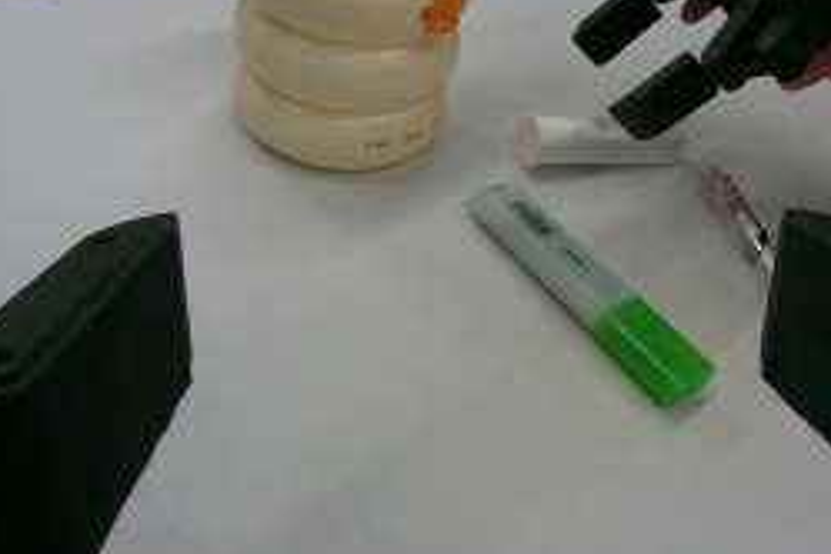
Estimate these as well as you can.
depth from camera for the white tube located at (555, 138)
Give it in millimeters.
351

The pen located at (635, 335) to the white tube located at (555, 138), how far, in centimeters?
11.7

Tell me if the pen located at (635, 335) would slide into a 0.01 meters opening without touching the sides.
No

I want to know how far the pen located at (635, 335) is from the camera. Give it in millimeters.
265

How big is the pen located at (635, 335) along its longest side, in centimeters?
11.6

